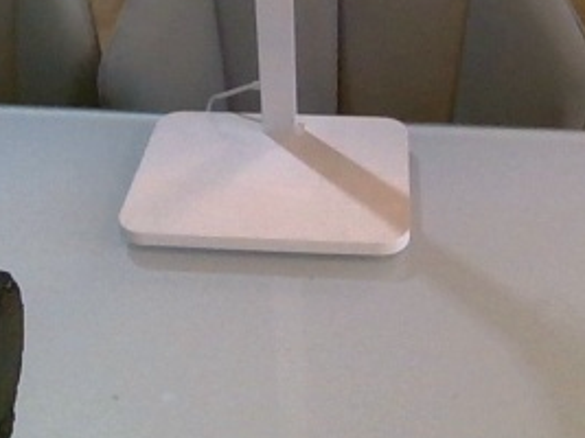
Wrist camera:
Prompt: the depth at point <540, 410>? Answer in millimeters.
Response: 549mm

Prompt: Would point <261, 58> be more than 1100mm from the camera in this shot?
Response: no

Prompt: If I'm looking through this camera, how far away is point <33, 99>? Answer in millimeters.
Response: 954mm

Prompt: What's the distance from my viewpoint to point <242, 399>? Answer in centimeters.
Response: 56.2cm

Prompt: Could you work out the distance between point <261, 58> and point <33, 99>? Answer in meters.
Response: 0.372m

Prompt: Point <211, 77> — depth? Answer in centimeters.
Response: 89.9cm

